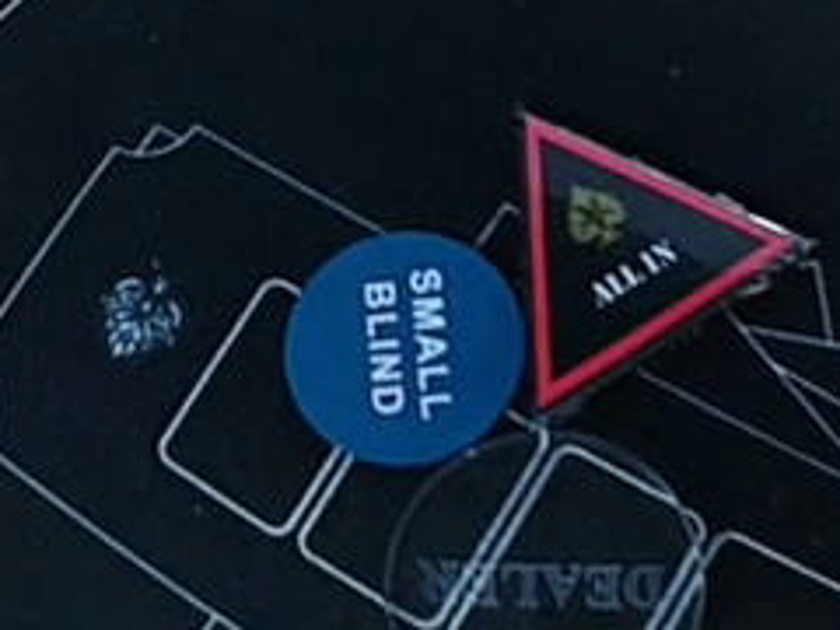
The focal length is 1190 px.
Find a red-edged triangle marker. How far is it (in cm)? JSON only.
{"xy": [642, 257], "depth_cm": 23.4}
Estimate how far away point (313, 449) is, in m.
0.23
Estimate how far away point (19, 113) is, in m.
0.27
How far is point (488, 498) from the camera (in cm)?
22.6
